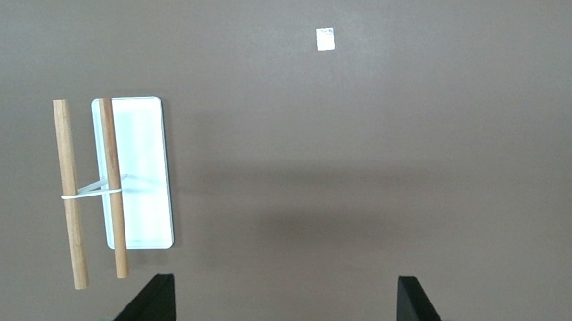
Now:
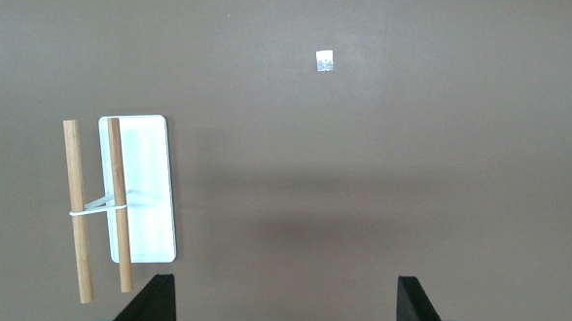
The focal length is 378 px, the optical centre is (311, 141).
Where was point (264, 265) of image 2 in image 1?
[263, 251]
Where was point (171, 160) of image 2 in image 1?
[167, 143]
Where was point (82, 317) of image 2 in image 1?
[77, 305]
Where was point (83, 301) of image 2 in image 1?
[77, 287]
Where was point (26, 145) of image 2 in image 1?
[17, 129]
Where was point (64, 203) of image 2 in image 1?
[57, 189]
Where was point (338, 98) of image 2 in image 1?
[339, 78]
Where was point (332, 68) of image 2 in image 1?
[333, 47]
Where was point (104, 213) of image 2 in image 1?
[98, 197]
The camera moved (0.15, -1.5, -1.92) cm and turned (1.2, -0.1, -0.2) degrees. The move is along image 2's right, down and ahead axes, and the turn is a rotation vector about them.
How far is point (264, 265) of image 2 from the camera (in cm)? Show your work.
Match in image 1: (263, 251)
Lens distortion: small
With the camera's turn undone = (263, 251) rotated by (-1.2, 0.1, 0.2) degrees = (263, 259)
Shift in y = 259 - 265 = -6 px, too small to triangulate
Depth by eye ≈ 61.6 cm
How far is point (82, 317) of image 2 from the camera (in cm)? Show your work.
Match in image 1: (77, 305)
Lens distortion: small
With the camera's turn undone = (77, 305) rotated by (-1.2, 0.1, 0.2) degrees = (75, 313)
Shift in x = 75 - 82 = -7 px, too small to triangulate
Depth by eye ≈ 63.9 cm
